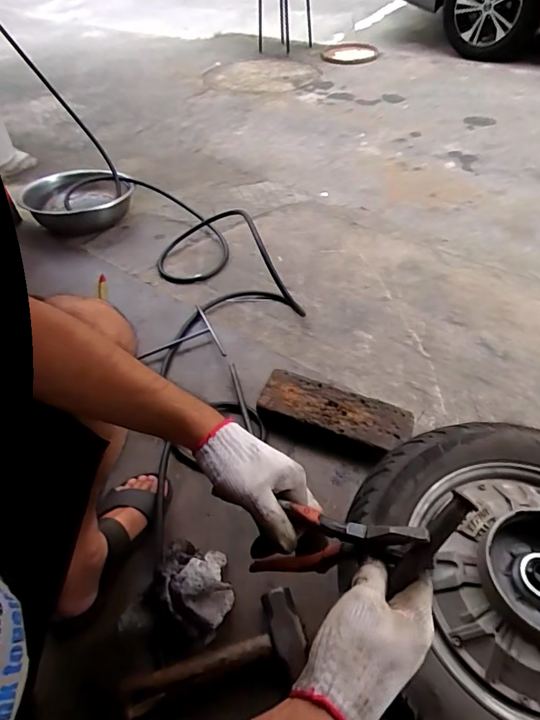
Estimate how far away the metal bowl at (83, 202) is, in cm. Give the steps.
Endpoints: (16, 200), (131, 199)
Actual size: about 37.2 cm
Size in pixels = sqrt((131 - 16)^2 + (200 - 199)^2) = 115 px
Focal length: about 450 px
Distance from the camera = focal length * actual size / size in pixels = 450 * 37.2 / 115 = 145.6 cm
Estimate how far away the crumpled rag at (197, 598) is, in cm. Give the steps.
Endpoints: (191, 543), (191, 638)
Actual size: about 14.1 cm
Size in pixels = 638 - 543 = 95 px
Distance from the camera = focal length * actual size / size in pixels = 450 * 14.1 / 95 = 66.8 cm
